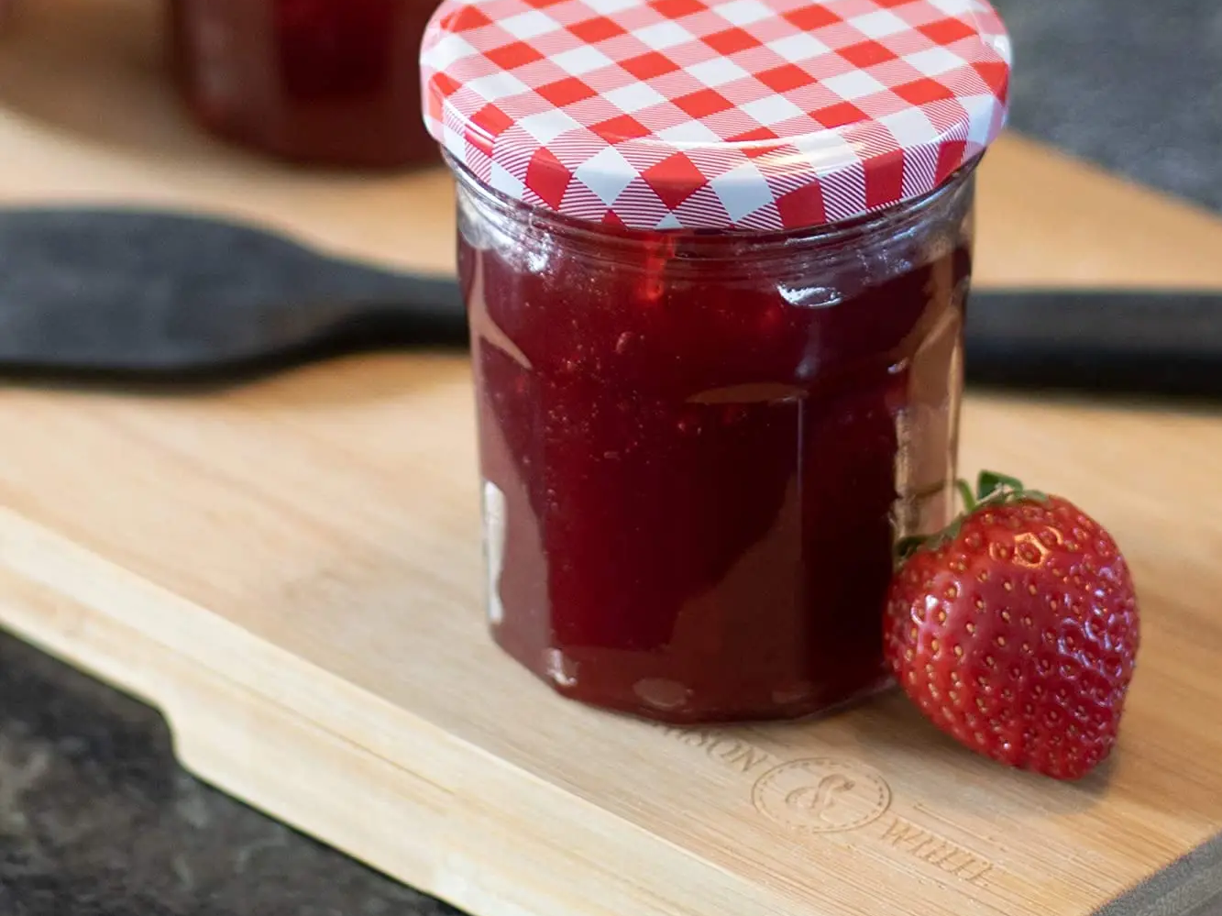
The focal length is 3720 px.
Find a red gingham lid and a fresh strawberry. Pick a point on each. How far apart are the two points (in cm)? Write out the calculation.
Red gingham lid: pixel (714, 74), depth ~ 49.8 cm
Fresh strawberry: pixel (1018, 630), depth ~ 49.7 cm
Offset in the image plane ~ 8.5 cm
Depth offset = 49.8 - 49.7 = 0.1 cm
Total distance = sqrt(offset in the image plane**2 + depth offset**2) = sqrt(8.5**2 + 0.1**2) = 8.5 cm
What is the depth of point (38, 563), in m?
0.57
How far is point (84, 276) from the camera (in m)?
0.62
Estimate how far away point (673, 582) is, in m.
0.51
